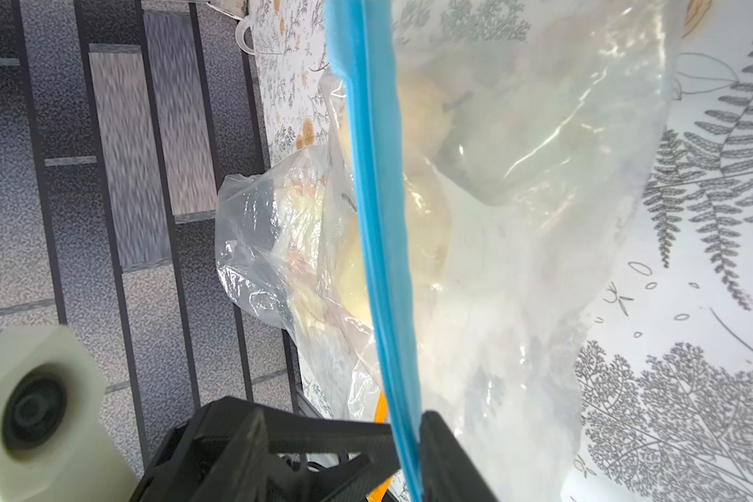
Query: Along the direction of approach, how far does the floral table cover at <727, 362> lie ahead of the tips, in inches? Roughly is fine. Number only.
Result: 2
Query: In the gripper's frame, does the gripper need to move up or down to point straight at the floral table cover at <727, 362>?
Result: down
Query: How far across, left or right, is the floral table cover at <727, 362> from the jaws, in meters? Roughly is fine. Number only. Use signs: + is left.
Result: -0.16
